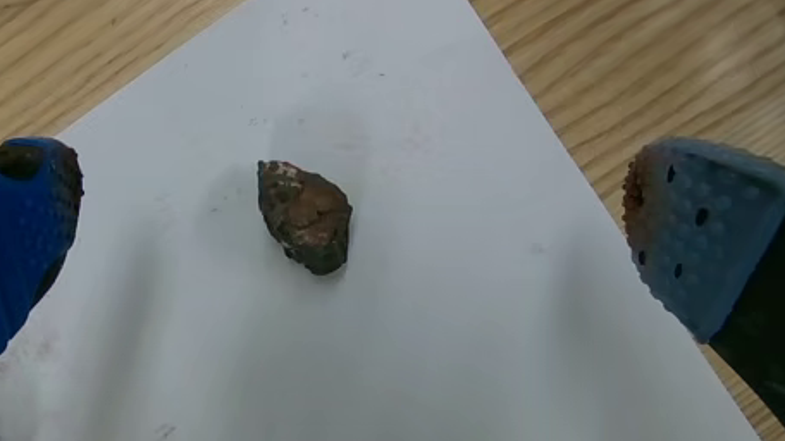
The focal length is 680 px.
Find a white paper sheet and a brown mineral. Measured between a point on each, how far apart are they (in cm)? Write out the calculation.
White paper sheet: at (481, 400), depth ≈ 16.5 cm
Brown mineral: at (309, 212), depth ≈ 14.5 cm
Difference in the image plane ≈ 6.3 cm
Depth difference = 16.5 − 14.5 = 2.0 cm
Total distance = √(difference in the image plane² + depth difference²) = √(6.3² + 2.0²) = 6.6 cm
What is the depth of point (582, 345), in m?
0.164
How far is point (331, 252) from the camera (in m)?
0.150
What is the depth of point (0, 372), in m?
0.164
